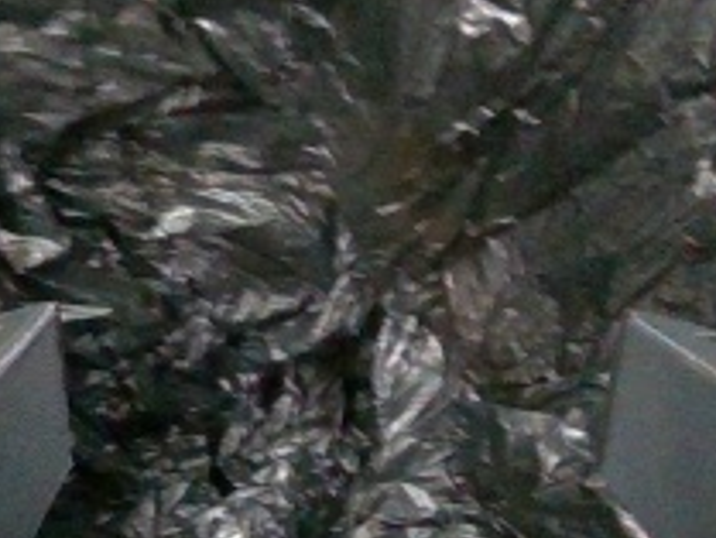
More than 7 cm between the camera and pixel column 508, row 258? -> yes
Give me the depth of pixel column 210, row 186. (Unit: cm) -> Roughly 16.0 cm.
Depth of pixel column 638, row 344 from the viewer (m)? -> 0.096 m or so.
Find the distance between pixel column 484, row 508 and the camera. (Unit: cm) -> It's 15.0 cm away.
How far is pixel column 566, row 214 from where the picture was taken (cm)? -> Approximately 14.4 cm.
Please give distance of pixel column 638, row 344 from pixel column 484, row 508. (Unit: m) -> Estimated: 0.067 m.
